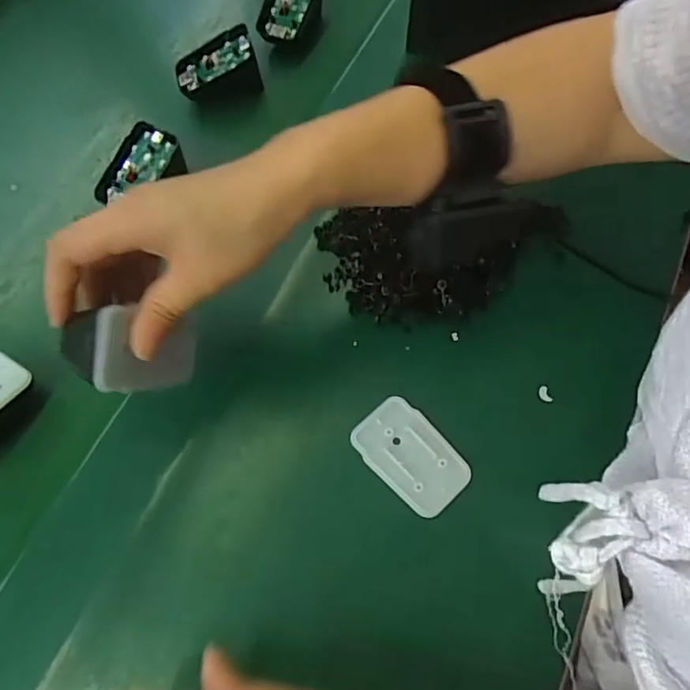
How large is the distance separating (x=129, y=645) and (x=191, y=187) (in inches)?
9.56

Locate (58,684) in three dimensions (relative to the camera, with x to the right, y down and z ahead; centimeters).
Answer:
(-14.9, 17.6, 28.3)

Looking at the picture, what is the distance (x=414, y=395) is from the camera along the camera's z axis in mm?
374

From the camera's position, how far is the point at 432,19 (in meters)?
0.445

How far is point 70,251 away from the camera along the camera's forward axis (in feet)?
0.822

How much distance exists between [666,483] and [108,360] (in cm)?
24.0

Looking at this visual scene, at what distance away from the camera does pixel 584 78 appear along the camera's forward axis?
0.279 meters

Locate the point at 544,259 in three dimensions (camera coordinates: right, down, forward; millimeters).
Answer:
(134, -58, 368)

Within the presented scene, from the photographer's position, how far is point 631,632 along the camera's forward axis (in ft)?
0.635

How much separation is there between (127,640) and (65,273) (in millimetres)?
198

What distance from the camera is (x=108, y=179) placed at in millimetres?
399

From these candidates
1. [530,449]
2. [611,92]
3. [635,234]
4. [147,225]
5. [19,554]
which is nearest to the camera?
[147,225]

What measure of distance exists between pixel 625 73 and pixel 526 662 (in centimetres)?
31.8

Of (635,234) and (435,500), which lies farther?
(635,234)

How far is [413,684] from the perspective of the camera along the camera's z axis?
30.1 cm

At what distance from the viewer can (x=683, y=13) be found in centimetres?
24.2

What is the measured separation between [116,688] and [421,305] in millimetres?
282

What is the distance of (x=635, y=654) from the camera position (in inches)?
7.46

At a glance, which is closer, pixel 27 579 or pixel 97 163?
pixel 27 579

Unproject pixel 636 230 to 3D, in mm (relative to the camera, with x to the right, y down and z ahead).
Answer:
(226, -89, 423)

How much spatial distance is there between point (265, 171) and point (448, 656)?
0.924 feet

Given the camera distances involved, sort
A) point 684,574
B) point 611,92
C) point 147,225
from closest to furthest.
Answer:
point 684,574 → point 147,225 → point 611,92
